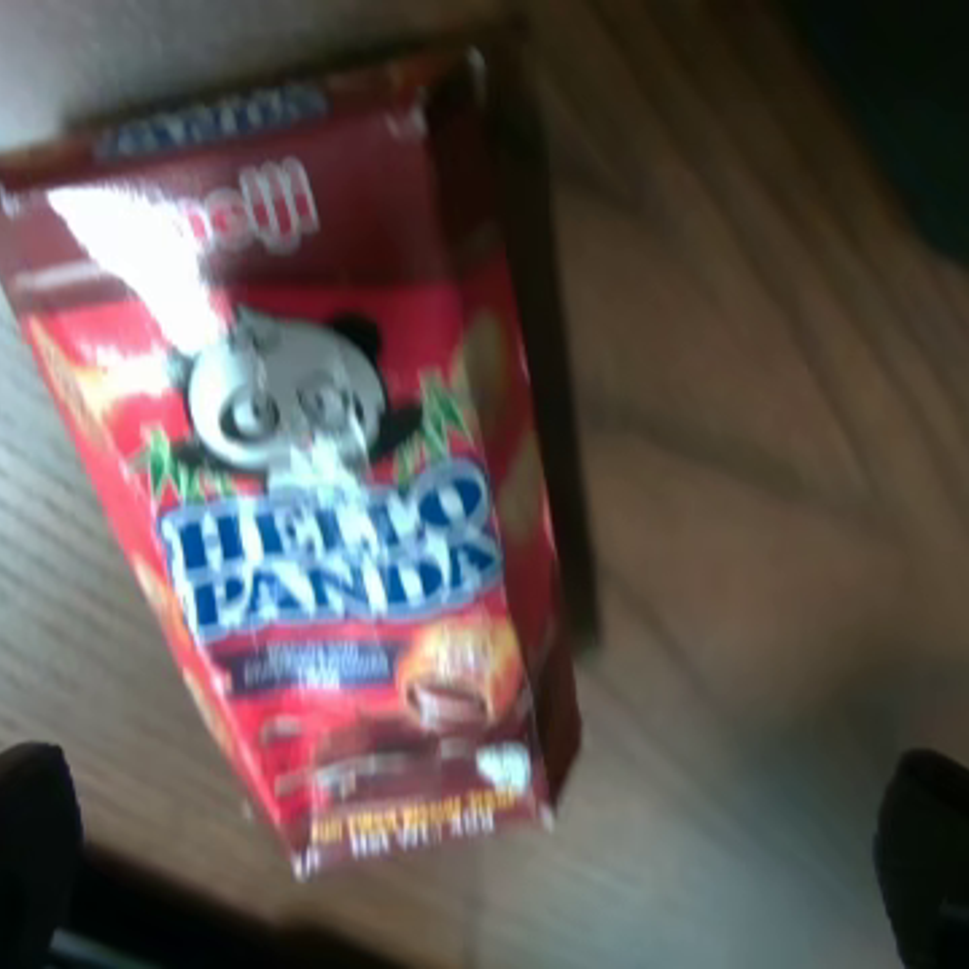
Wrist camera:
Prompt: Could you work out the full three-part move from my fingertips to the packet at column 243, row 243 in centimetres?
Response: 3.0 cm left / 5.0 cm up / 5.0 cm forward

